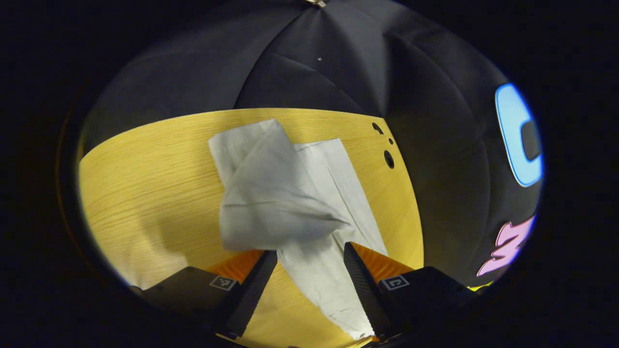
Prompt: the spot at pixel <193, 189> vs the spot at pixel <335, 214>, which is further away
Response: The spot at pixel <335, 214>

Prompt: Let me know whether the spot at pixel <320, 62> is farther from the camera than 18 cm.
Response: Yes

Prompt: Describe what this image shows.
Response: A wide-angle wrist view shows a two-fingered gripper over a crumpled, partly folded white cloth on a light wooden table, with dark fabric behind it.

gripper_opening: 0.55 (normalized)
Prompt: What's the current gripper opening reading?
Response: The gripper opening reads 0.55 (normalized).

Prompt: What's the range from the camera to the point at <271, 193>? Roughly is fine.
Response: Roughly 15 cm

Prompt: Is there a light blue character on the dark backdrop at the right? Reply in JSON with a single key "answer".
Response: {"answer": "yes"}

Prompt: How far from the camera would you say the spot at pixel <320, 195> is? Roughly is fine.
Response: Roughly 20 cm

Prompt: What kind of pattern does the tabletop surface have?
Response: It has a fine, light wood-grain pattern.

